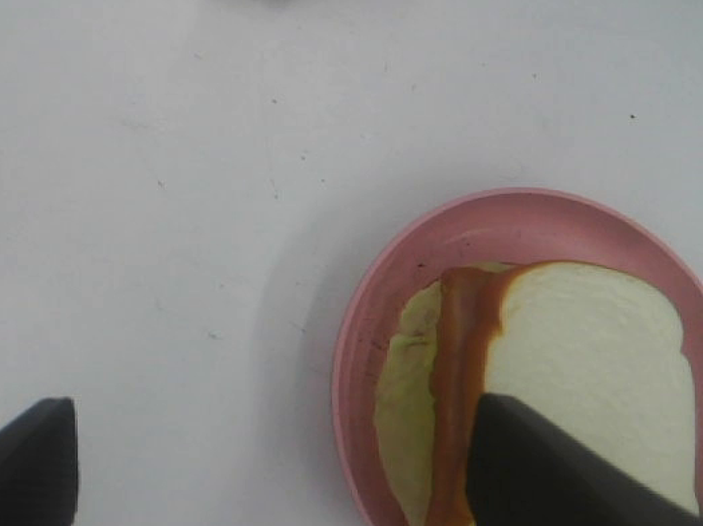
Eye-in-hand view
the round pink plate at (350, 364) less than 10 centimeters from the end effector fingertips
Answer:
no
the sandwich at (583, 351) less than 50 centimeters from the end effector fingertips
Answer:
yes
